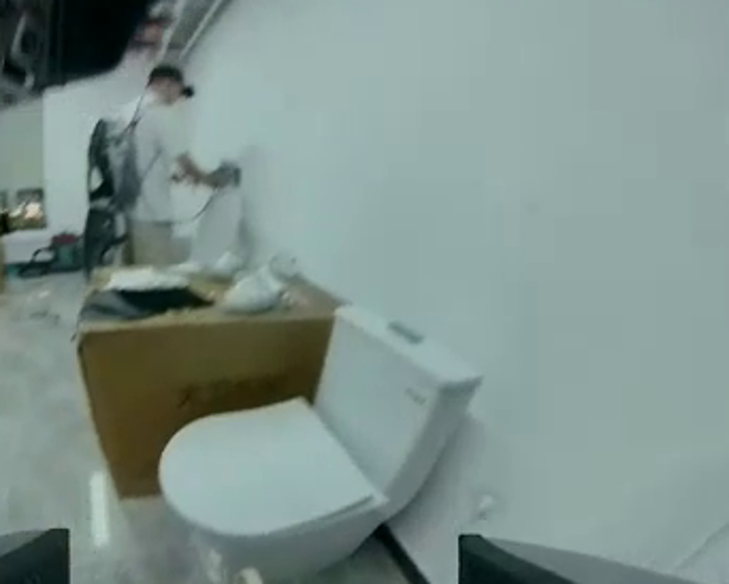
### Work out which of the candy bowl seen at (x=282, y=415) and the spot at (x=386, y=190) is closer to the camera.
No candy bowl visible.

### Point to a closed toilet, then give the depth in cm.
(x=269, y=478), 56.0 cm

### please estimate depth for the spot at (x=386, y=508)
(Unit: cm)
Roughly 66.8 cm.

